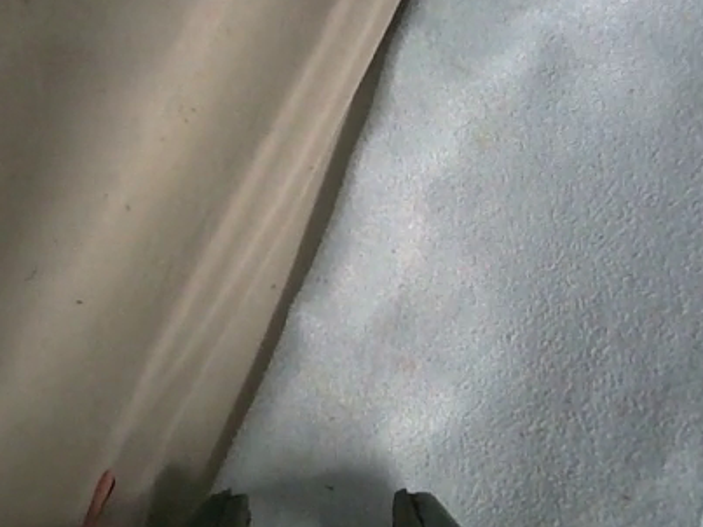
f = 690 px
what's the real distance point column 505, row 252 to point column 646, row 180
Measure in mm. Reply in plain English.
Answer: ~22mm
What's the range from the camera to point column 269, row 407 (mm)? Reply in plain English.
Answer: That's 97mm.
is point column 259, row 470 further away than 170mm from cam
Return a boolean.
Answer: false
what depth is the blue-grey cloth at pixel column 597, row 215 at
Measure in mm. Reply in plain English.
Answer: Close to 99mm.
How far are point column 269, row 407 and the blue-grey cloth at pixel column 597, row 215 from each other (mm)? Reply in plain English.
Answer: Approximately 54mm.
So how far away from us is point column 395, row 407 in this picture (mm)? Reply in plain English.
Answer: 97mm or so.
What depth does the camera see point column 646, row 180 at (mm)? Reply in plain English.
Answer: Maybe 99mm.
